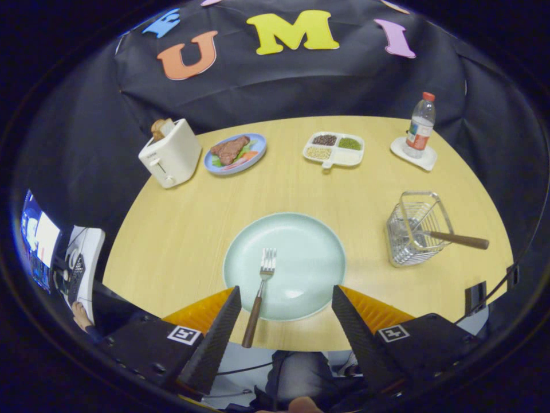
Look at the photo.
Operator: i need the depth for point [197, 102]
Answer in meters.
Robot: About 0.715 meters.
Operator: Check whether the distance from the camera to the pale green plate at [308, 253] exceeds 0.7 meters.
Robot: No.
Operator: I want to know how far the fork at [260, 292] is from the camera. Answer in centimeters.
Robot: About 25.8 centimeters.
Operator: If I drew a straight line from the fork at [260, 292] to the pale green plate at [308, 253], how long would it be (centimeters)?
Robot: About 11.0 centimeters.
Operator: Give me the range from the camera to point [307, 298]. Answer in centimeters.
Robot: About 24.6 centimeters.
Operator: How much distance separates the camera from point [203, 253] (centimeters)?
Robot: About 35.2 centimeters.
